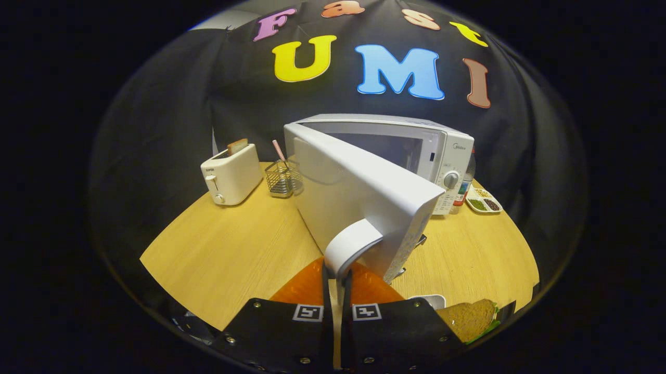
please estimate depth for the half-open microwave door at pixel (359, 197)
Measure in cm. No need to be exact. approx. 12 cm
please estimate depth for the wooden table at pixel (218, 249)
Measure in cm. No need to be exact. approx. 33 cm
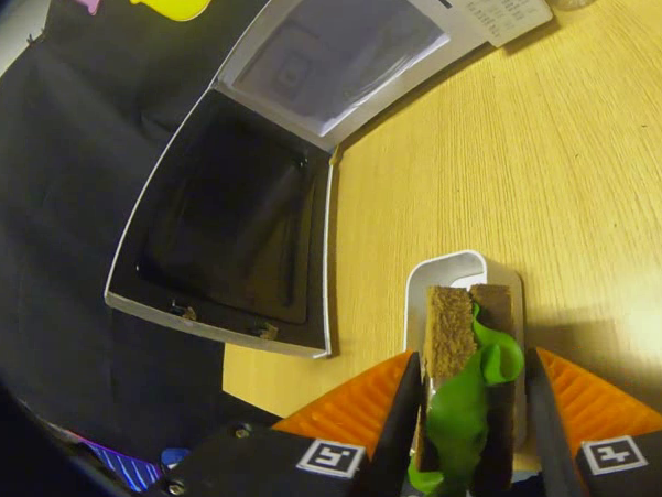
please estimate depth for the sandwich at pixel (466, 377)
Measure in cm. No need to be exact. approx. 11 cm
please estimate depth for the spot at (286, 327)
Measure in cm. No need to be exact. approx. 39 cm
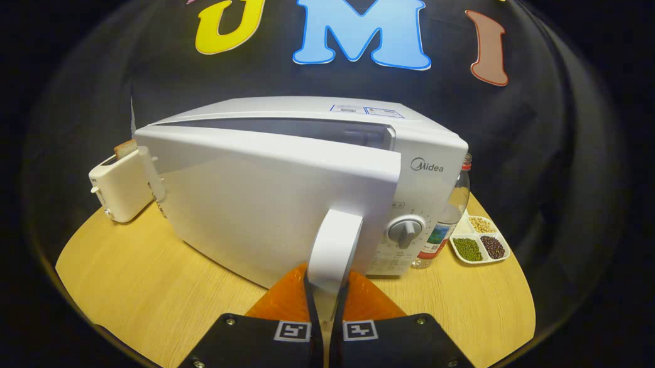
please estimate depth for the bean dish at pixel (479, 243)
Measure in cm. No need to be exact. approx. 31 cm
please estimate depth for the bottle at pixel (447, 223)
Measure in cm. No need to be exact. approx. 23 cm
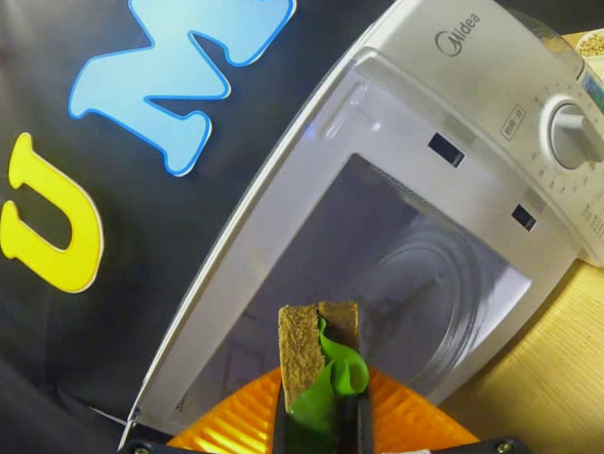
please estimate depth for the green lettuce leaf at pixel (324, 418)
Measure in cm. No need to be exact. approx. 10 cm
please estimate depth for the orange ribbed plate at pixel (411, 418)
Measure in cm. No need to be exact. approx. 9 cm
